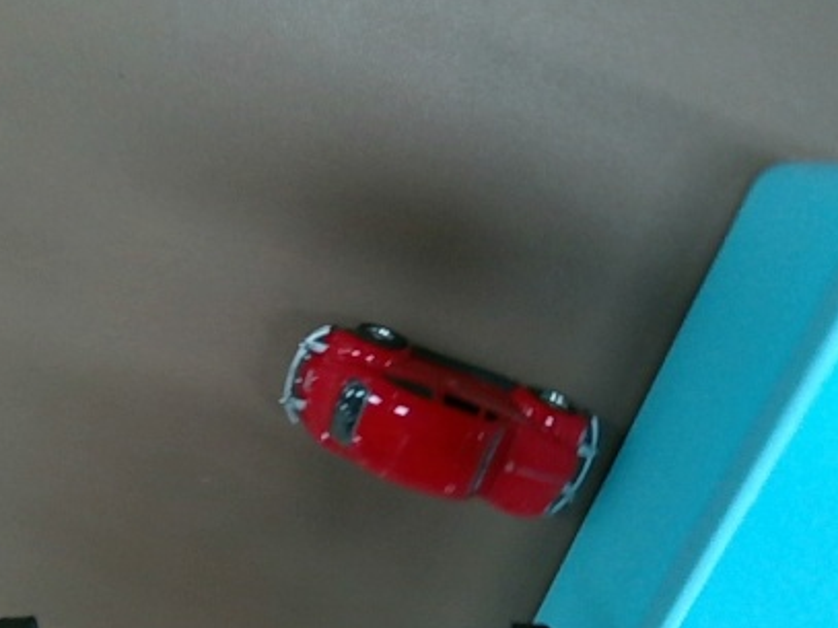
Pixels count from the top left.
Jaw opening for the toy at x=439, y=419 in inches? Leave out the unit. 2.0
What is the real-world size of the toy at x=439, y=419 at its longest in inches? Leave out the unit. 4.6
